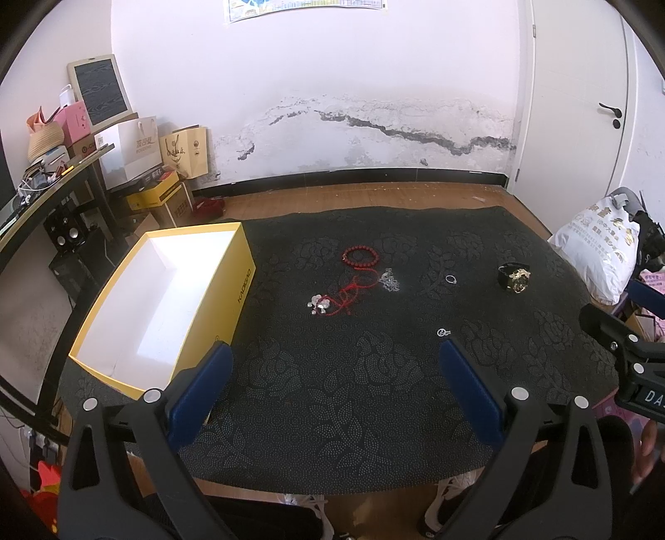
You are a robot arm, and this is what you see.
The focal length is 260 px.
Of the two, the spot at pixel (368, 263) and the spot at pixel (212, 106), the farther is the spot at pixel (212, 106).
From the lens, the spot at pixel (523, 325) is about thirty-four centimetres away.
In this photo, of the spot at pixel (330, 70) and the spot at pixel (323, 143), the one closer to the camera is the spot at pixel (330, 70).
The distance between the lens and the spot at pixel (234, 181) is one hundred sixty-four centimetres.
